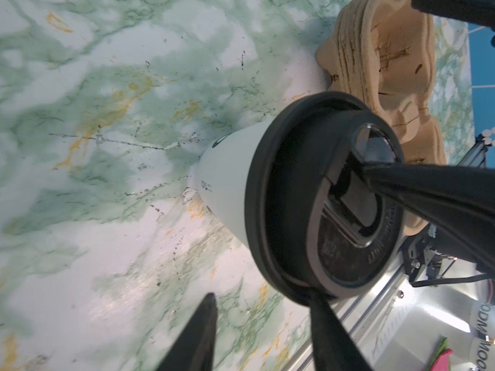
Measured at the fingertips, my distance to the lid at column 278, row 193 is 44mm.
